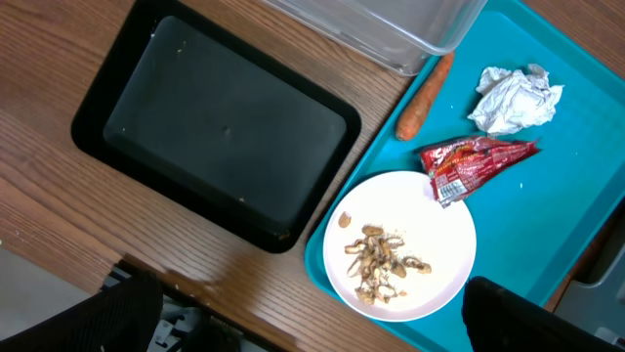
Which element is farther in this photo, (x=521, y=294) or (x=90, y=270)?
(x=521, y=294)

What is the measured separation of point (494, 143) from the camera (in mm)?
360

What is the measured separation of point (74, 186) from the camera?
0.37 metres

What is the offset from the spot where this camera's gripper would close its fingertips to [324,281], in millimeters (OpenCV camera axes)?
(15, 95, 298)

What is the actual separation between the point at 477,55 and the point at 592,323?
1.145ft

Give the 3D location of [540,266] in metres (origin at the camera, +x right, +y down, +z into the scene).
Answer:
(0.299, 0.117, 0.413)

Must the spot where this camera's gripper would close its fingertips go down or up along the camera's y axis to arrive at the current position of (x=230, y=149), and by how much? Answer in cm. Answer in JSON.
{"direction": "up", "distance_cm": 6.7}

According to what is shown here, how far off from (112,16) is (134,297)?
0.39 metres

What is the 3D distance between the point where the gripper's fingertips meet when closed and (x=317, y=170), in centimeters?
29.1

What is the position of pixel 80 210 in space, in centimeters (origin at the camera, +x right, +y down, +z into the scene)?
(-27.6, 4.0, 37.2)

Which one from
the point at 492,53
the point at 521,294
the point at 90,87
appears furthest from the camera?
the point at 521,294

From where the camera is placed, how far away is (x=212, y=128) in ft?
1.22

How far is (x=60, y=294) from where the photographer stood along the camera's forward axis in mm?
382

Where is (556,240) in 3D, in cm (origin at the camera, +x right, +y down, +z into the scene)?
(31.7, 8.2, 41.0)

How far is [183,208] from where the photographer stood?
378mm

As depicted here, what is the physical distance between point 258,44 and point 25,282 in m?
0.40

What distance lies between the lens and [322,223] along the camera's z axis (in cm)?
37.9

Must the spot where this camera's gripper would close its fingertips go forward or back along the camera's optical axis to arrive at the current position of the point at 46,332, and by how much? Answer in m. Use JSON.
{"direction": "back", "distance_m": 0.036}

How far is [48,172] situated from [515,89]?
0.54 metres

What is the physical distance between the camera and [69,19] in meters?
0.35

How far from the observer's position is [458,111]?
1.262 ft

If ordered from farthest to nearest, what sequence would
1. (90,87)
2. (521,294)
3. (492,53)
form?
(521,294) → (492,53) → (90,87)

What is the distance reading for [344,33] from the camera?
364 mm

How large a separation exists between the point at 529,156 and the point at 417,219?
0.14 m

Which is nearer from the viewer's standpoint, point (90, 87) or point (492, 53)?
point (90, 87)

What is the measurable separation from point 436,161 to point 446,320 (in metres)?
0.22

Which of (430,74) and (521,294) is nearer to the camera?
(430,74)
